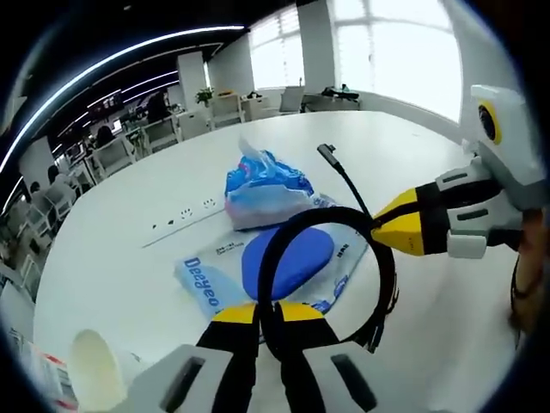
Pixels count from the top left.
The spot at (194, 194) appears at a camera distance of 334 millimeters.
The spot at (186, 241) has a depth from the camera of 239 millimeters.
The camera is separated from the spot at (330, 195) by 293 millimeters.
